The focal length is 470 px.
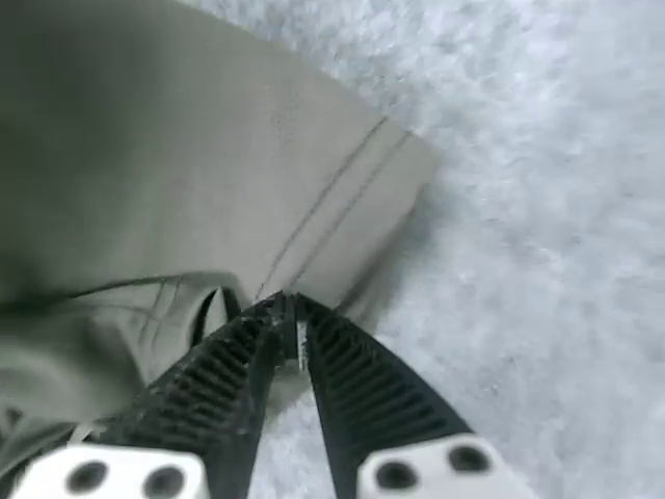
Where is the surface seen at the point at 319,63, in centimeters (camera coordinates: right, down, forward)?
(-0.2, -5.1, 13.4)

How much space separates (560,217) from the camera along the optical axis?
150 mm

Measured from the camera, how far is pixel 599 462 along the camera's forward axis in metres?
0.179

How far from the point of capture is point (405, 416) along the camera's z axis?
88 millimetres

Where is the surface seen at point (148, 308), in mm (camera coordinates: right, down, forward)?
(-55, 20, 147)

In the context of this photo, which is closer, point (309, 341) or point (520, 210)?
point (309, 341)

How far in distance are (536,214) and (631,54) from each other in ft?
0.171

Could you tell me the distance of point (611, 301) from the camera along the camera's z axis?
15.9 centimetres

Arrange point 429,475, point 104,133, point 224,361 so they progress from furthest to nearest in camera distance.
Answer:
point 104,133 → point 224,361 → point 429,475

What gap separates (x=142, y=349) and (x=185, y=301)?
21 mm

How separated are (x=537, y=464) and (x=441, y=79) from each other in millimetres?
144

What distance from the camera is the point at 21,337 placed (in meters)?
0.140

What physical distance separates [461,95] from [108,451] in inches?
4.88

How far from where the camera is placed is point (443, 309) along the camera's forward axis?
158 millimetres

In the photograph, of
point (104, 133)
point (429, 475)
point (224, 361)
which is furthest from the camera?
point (104, 133)

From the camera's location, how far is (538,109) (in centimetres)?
14.0

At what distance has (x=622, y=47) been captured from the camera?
136mm

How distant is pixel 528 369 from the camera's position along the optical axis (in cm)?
16.6

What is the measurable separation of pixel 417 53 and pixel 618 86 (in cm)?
6.1

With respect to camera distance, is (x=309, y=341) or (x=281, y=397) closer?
(x=309, y=341)

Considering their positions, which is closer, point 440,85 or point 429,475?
point 429,475

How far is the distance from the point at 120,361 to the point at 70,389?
16 millimetres

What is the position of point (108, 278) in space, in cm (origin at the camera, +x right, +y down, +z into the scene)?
(-6.7, 1.1, 14.6)
